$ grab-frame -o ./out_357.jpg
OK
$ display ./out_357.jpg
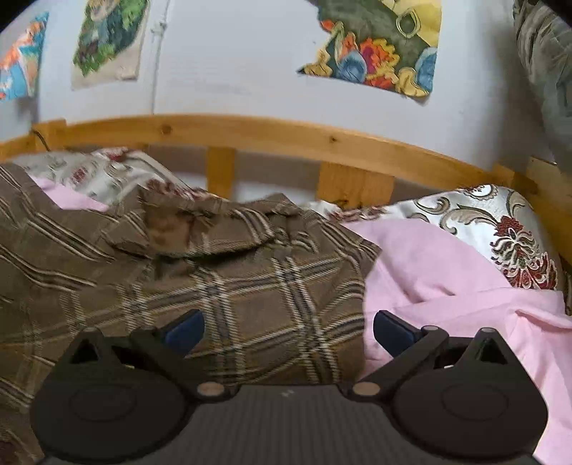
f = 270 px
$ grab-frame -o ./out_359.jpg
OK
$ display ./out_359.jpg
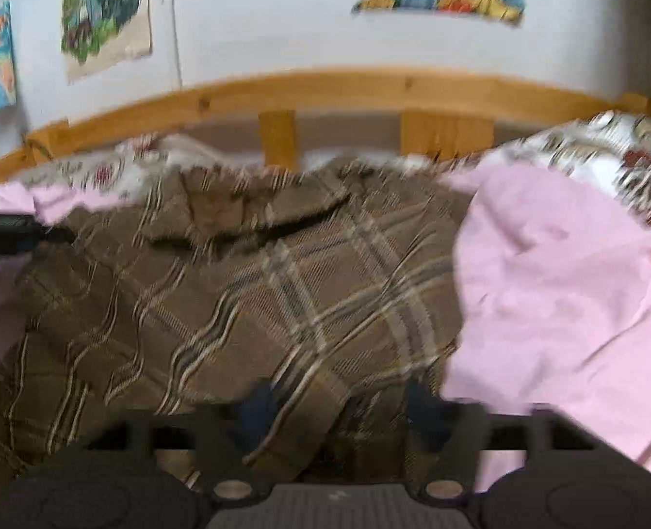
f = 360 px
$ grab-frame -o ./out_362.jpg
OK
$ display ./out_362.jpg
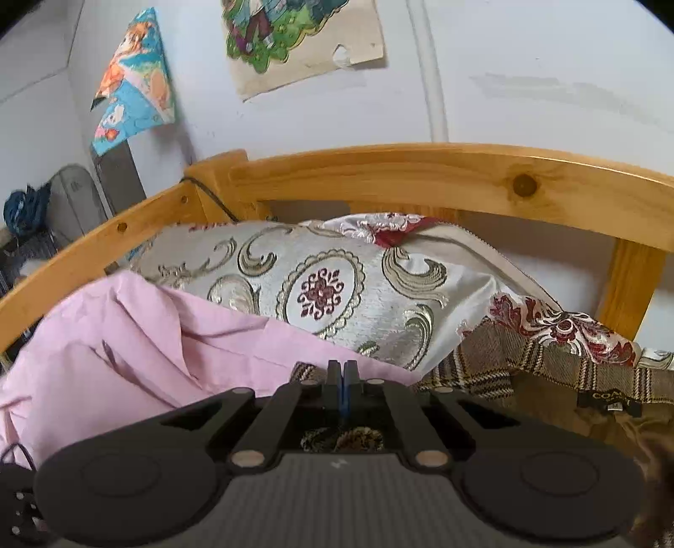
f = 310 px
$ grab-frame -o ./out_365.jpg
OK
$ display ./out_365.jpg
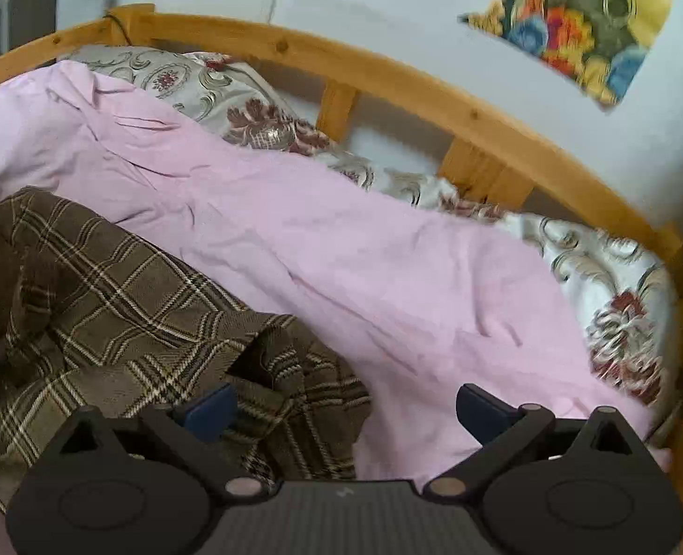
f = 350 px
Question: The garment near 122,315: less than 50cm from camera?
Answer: yep

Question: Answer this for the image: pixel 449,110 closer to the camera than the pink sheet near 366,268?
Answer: nope

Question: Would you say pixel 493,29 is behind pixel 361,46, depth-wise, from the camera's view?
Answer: nope

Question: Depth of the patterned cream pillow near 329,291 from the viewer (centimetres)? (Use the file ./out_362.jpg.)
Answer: 25.2

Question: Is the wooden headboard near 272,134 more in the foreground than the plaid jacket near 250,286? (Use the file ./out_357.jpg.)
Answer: nope

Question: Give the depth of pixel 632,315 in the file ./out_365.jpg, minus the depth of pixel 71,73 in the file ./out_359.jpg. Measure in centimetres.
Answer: -31.2

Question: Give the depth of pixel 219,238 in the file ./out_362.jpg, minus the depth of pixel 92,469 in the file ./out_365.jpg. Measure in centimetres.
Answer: 25.2

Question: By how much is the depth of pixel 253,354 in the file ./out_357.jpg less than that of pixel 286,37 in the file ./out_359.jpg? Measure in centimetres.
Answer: 27.5

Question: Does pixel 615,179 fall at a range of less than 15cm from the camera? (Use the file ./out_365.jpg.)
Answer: nope

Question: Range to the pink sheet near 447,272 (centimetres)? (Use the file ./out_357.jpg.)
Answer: 22.7

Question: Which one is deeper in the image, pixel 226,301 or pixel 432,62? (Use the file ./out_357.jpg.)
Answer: pixel 432,62

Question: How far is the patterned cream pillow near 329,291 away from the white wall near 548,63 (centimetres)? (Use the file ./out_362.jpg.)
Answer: 28.9

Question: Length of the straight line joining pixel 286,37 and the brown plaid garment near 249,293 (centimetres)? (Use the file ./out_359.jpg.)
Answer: 41.4

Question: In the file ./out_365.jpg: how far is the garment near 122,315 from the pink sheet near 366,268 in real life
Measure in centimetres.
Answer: 22.3

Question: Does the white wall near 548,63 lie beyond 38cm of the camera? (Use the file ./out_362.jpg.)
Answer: nope

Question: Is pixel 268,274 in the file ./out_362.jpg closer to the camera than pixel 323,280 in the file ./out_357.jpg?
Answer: nope

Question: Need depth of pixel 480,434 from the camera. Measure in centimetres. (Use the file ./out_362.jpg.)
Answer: 6.2

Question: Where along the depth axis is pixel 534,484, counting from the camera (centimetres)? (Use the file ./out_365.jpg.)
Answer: 4.8

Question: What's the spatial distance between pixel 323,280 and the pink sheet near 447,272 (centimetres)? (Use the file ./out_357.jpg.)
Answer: 12.5

